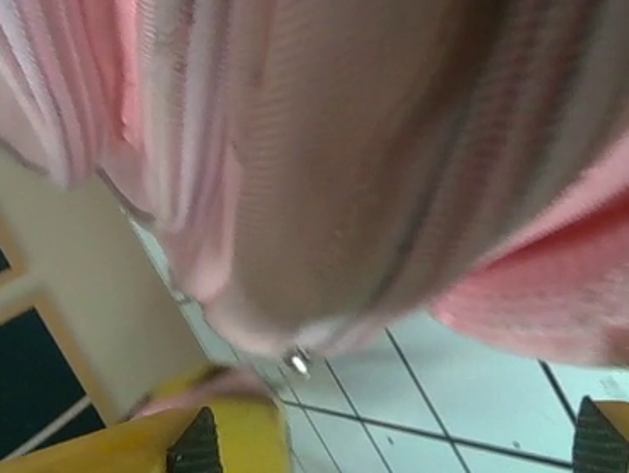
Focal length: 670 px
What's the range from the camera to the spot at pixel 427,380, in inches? 12.2 in
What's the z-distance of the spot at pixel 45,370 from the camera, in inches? 26.9 in
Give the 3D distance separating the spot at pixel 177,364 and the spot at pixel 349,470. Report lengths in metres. 0.285 m
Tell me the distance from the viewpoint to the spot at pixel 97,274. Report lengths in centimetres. 70.4 cm
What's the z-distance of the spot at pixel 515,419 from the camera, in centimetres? 26.2 cm
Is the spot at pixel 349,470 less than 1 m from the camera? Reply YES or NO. YES
